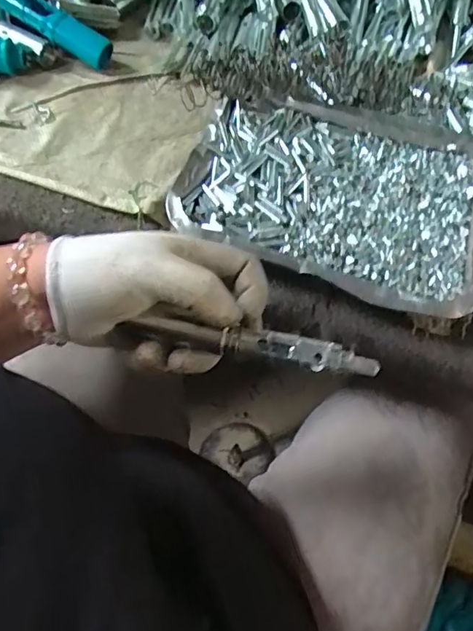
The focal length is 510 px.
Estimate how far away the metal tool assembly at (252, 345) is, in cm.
30.4
